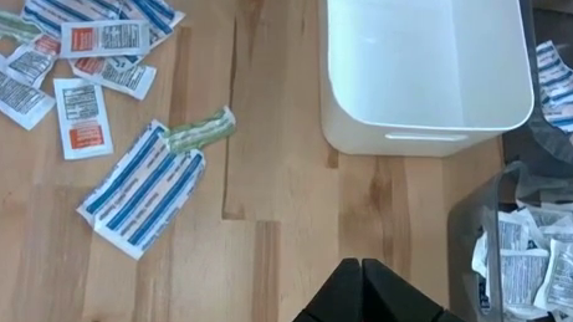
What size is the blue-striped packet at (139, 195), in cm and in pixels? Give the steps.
Actual span ≈ 7.6 cm
Edge pixels: (105, 237), (174, 154)
Apparent span = √((174 − 105)² + (237 − 154)²) = 108 px
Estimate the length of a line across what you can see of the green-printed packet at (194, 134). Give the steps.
Actual span ≈ 5.3 cm
Edge pixels: (168, 146), (233, 118)
Apparent span = √((233 − 168)² + (146 − 118)²) = 71 px
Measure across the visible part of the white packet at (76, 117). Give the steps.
Actual span ≈ 3.3 cm
Edge pixels: (58, 120), (106, 113)
Apparent span = √((106 − 58)² + (120 − 113)²) = 49 px
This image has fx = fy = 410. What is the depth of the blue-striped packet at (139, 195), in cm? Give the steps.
Distance = focal length × actual span / apparent span = 410 × 7.6 / 108 = 28.9 cm
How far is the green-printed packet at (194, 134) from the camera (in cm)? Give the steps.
Distance = focal length × actual span / apparent span = 410 × 5.3 / 71 = 30.6 cm
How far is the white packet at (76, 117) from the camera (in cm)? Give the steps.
Distance = focal length × actual span / apparent span = 410 × 3.3 / 49 = 27.6 cm
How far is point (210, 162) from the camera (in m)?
0.305
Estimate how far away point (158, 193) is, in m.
0.293
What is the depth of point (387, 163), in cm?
33.1
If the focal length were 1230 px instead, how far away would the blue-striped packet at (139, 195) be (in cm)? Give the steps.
Distance = focal length × actual span / apparent span = 1230 × 7.6 / 108 = 86.6 cm
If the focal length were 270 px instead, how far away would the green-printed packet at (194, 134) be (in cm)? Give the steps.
Distance = focal length × actual span / apparent span = 270 × 5.3 / 71 = 20.2 cm
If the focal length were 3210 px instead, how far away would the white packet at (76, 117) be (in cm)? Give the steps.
Distance = focal length × actual span / apparent span = 3210 × 3.3 / 49 = 216.2 cm
